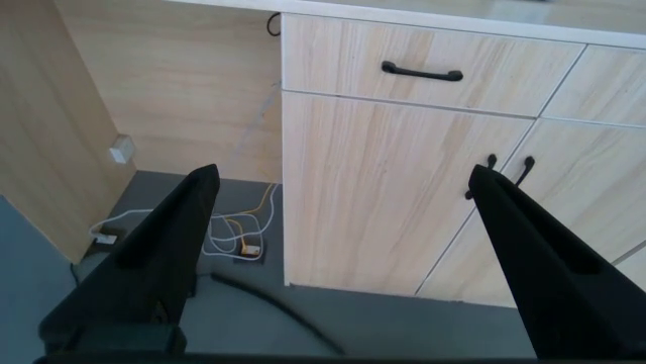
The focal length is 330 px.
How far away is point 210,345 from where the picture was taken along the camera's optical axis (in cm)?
109.0

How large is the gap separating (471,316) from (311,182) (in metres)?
0.822

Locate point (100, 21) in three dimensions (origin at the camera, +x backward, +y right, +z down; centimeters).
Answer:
(-100.7, -66.5, -49.9)

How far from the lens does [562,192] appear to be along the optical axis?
2.433 ft

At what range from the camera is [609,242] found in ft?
2.881

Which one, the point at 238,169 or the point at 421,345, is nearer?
the point at 421,345

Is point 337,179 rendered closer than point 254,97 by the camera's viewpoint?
Yes

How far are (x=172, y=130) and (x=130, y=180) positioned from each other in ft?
1.062

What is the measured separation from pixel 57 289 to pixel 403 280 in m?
1.200

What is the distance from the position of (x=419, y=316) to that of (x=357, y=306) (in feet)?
0.699

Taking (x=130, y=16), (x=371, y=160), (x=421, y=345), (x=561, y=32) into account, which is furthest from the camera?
(x=421, y=345)

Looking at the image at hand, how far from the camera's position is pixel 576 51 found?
1.654 feet

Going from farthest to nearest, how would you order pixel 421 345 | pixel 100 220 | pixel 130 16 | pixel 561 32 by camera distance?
pixel 100 220, pixel 421 345, pixel 130 16, pixel 561 32

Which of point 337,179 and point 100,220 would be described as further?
point 100,220

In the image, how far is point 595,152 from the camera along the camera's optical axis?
0.651 meters

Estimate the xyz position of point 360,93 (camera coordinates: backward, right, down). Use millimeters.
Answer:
(-581, 62, -163)

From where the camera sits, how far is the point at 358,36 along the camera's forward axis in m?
0.507

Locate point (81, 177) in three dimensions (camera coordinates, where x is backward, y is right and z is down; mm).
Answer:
(-1172, -839, -43)

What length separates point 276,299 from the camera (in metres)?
1.190

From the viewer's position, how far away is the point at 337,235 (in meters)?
0.918

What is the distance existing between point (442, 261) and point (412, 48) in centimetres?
67.3

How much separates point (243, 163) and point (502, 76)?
1.078 meters

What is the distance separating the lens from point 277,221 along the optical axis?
4.498 ft
